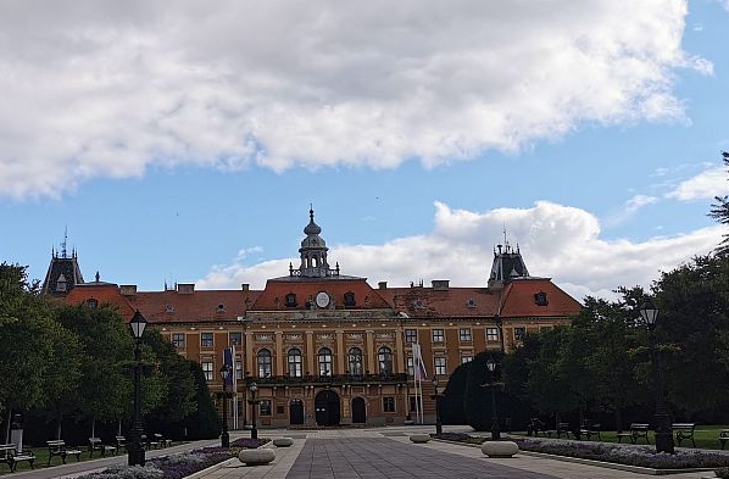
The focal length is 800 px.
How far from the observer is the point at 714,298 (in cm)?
3650

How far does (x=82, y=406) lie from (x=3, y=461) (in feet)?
66.9

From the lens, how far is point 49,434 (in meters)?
54.9

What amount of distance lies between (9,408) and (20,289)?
285 inches

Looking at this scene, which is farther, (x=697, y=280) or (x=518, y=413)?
(x=518, y=413)

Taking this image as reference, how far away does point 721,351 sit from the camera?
3277 cm

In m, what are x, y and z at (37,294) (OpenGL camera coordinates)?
(-17.94, -2.99, -42.16)

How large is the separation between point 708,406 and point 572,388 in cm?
1152

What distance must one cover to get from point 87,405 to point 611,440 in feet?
93.0

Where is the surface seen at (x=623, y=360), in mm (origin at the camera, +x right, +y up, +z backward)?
(13059, -6177, -41329)

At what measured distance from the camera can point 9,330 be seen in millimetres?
33954

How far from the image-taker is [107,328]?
48144mm

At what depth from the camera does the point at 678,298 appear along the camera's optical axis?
1439 inches

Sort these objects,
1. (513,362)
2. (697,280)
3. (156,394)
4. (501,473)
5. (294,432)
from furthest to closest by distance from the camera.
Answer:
(294,432) > (513,362) > (156,394) > (697,280) > (501,473)

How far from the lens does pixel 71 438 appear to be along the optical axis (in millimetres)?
56035

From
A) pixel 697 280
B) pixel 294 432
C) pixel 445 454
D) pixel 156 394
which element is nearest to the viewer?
pixel 445 454

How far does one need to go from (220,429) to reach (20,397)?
101 ft

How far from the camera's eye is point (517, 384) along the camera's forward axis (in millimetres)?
59839

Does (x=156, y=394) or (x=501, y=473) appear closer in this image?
(x=501, y=473)

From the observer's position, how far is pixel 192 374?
58.1 metres

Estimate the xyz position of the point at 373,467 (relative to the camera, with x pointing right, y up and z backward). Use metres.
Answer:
(0.27, -7.08, -24.42)

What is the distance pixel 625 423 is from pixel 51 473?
5251 centimetres

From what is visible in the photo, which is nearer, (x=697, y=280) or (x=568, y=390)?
(x=697, y=280)
